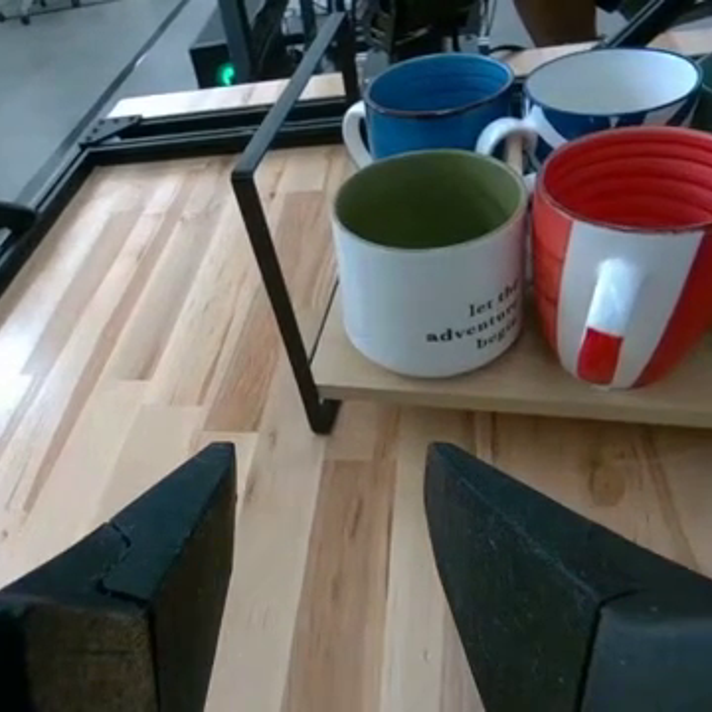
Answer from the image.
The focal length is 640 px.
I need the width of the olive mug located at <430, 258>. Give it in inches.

About 3.6 in

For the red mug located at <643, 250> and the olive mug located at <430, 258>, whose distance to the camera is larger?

The olive mug

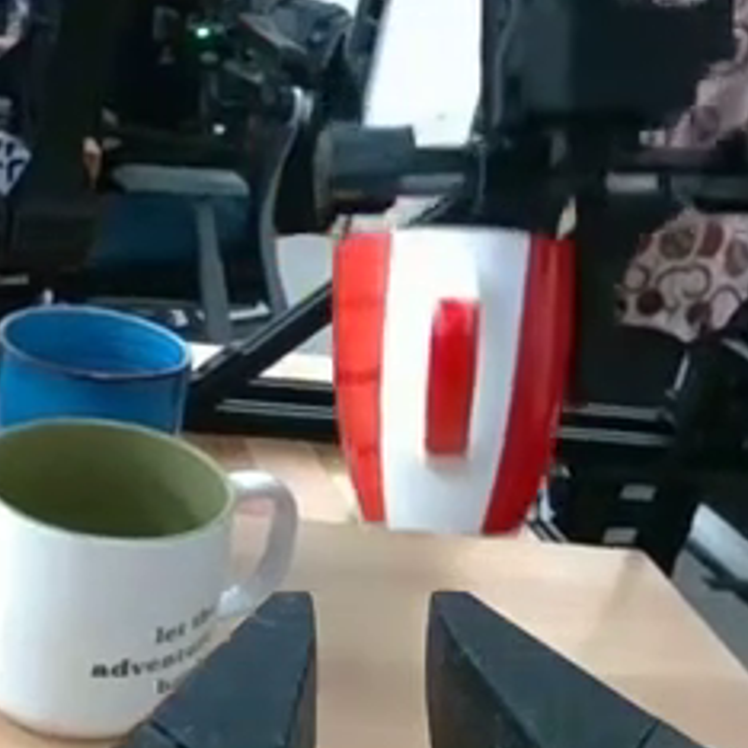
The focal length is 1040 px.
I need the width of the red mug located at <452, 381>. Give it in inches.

About 3.2 in

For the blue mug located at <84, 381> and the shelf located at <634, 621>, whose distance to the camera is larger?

The shelf

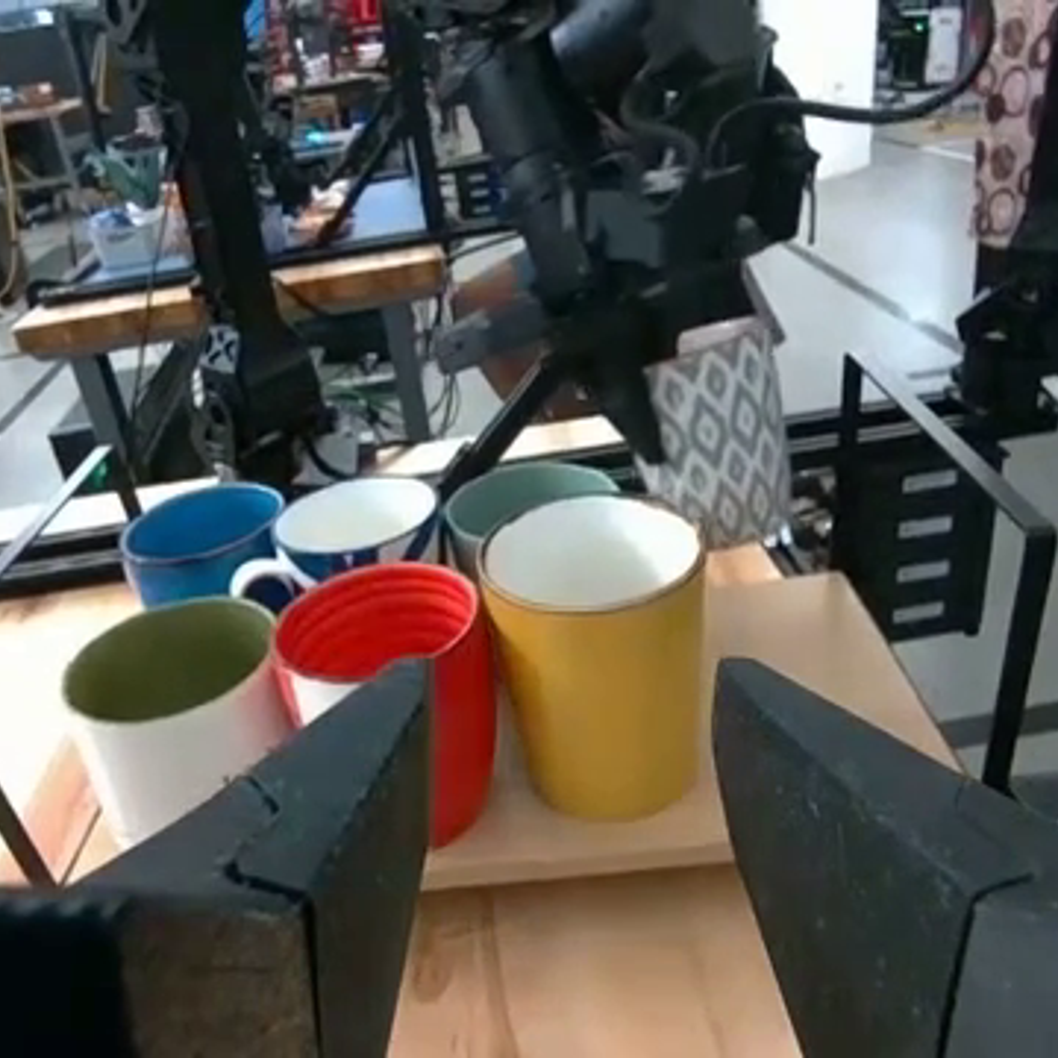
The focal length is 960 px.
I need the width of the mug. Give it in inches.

About 2.5 in

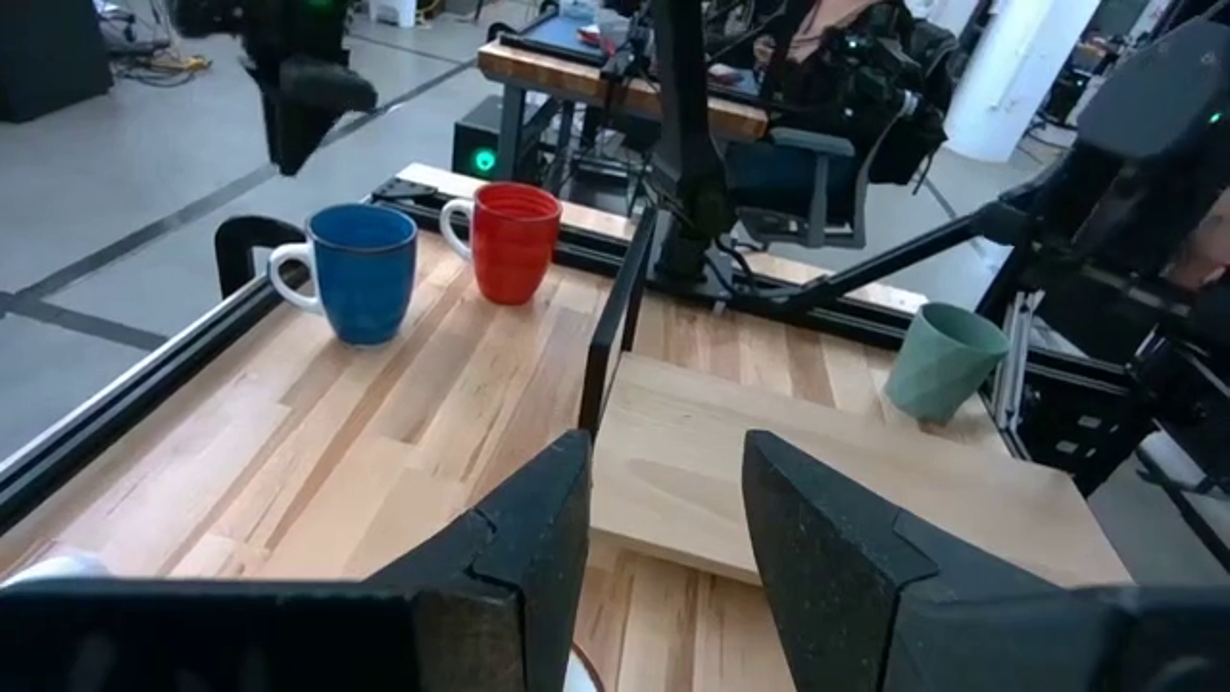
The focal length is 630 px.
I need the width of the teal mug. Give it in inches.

About 3.3 in

